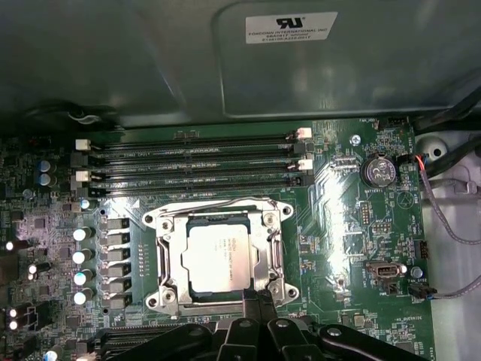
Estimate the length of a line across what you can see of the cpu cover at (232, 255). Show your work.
Actual size ≈ 8.2 cm
Edge pixels: (158, 261), (281, 252)
Apparent size = √((281 - 158)² + (261 - 252)²) = 123 px
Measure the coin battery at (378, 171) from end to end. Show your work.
Actual size ≈ 2.4 cm
Edge pixels: (359, 171), (396, 171)
Apparent size = 396 - 359 = 37 px
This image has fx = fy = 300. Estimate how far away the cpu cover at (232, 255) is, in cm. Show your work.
Distance from the camera = focal length · actual size / apparent size = 300 · 8.2 / 123 = 20.0 cm
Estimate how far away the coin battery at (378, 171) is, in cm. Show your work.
Distance from the camera = focal length · actual size / apparent size = 300 · 2.4 / 37 = 19.5 cm
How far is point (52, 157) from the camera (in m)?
0.204
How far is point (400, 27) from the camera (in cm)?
10.5
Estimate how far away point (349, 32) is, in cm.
10.7
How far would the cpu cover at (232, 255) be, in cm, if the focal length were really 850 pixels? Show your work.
Distance from the camera = focal length · actual size / apparent size = 850 · 8.2 / 123 = 56.7 cm
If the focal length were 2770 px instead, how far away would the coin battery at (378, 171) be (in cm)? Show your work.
Distance from the camera = focal length · actual size / apparent size = 2770 · 2.4 / 37 = 179.7 cm
